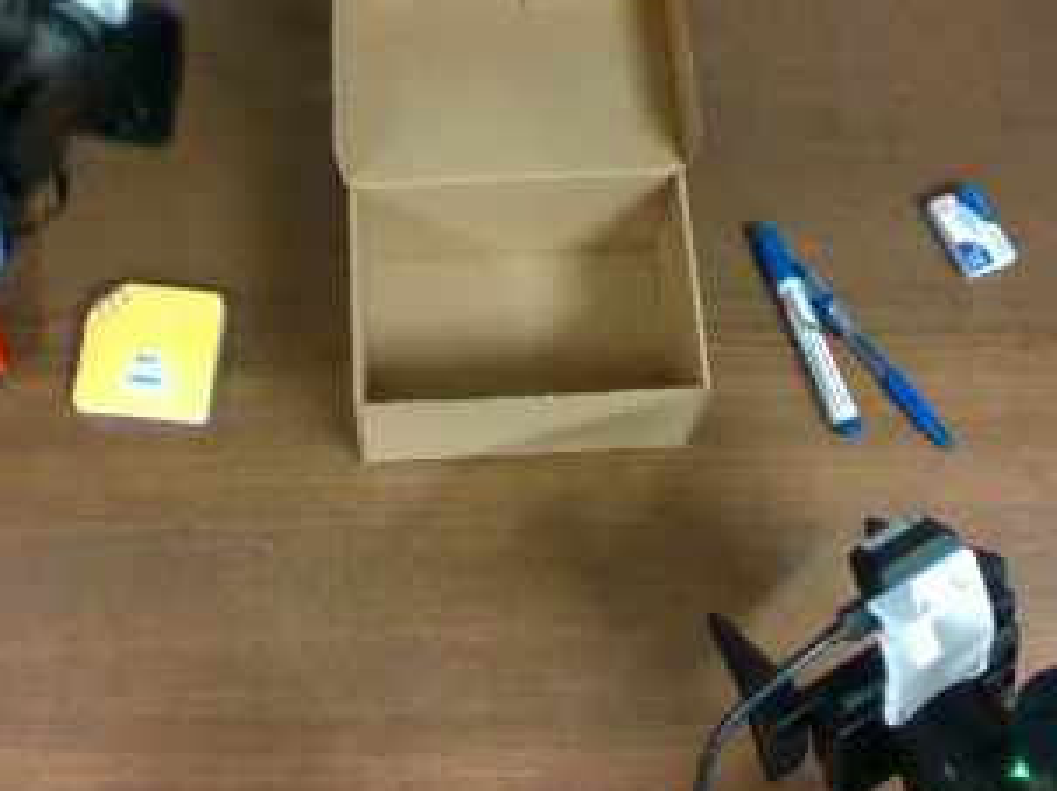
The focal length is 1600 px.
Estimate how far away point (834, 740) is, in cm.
69.6
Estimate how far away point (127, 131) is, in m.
0.725
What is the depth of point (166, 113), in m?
0.722
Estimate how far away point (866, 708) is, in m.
0.699
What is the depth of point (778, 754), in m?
0.721
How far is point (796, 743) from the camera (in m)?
0.723
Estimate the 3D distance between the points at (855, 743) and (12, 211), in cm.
42.8
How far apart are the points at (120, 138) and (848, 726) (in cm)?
41.5
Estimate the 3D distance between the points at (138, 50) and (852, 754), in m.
0.446
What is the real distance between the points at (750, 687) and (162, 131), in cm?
36.6
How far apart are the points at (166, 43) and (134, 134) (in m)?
0.045
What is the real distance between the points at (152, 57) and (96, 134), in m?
0.045
